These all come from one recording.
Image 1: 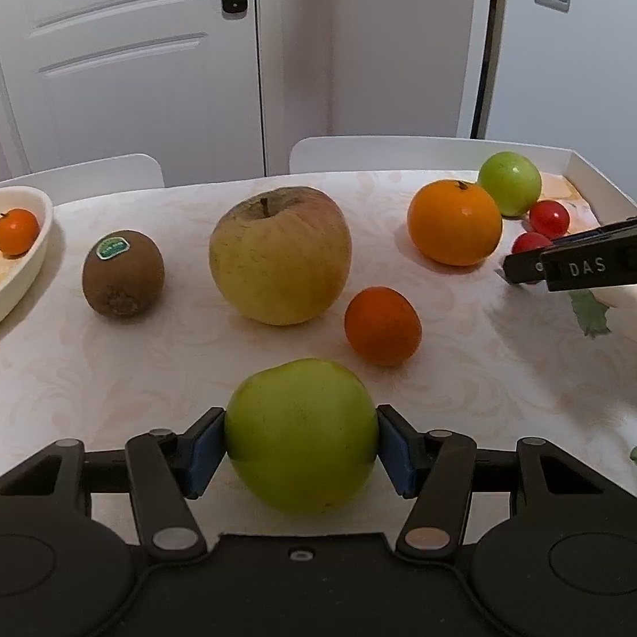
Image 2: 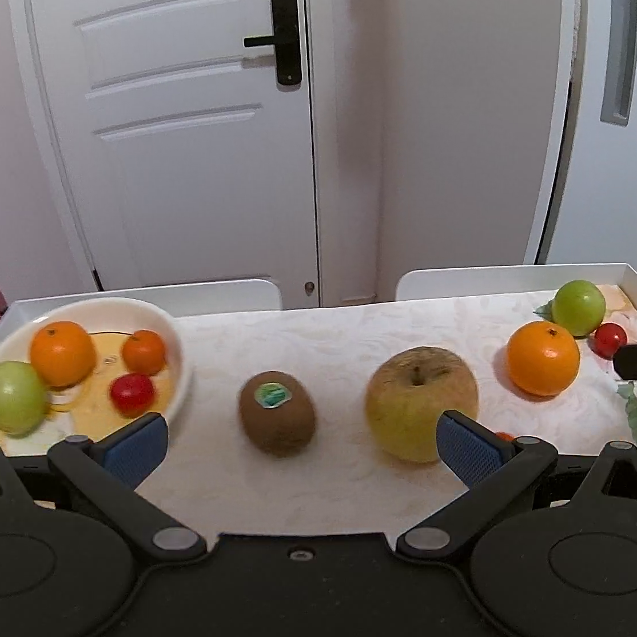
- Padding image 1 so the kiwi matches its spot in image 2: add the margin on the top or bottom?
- top
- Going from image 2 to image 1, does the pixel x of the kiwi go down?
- yes
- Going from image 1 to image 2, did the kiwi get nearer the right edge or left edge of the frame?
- right edge
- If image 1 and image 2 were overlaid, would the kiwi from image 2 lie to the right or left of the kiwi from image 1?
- right
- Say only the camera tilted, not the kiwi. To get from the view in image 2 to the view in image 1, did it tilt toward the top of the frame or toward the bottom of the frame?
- toward the bottom of the frame
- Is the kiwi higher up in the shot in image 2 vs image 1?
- no
